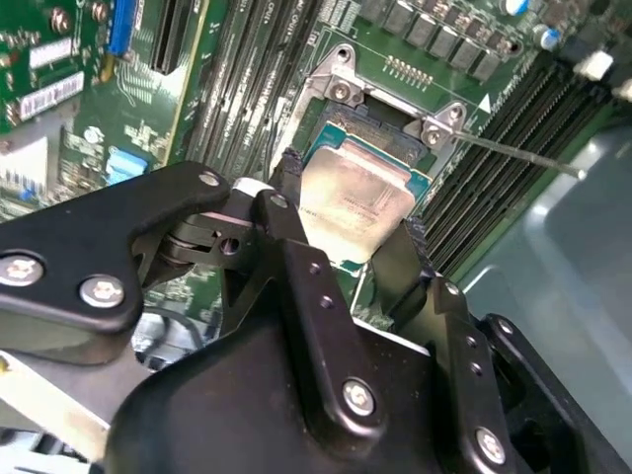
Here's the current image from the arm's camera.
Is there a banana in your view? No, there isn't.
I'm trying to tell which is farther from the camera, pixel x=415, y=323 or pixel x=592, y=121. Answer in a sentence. Pixel x=592, y=121 is further.
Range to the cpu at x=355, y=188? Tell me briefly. Depth: 14.1cm.
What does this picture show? It shows a black robotic gripper at a processor chip and its socket on a green computer motherboard.
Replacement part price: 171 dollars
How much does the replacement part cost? The replacement part costs 171 dollars.
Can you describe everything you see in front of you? My black gripper fingers are reaching in over a green circuit board, around a square metal-topped chip at a socket. Rows of long dark slots run along both sides of the socket, and a thin metal lever sticks out to the right. There are blue connectors and white labels at the upper left, and a smooth grey metal surface at the right.
